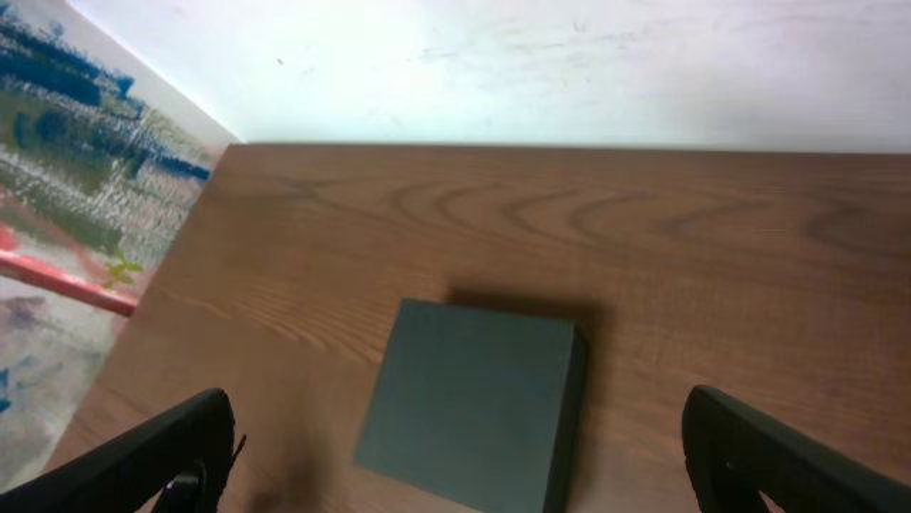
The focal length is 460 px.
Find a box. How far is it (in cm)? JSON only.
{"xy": [456, 463], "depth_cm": 42.8}
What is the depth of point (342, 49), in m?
0.660
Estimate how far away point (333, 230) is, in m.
0.763
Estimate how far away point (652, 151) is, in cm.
57.4
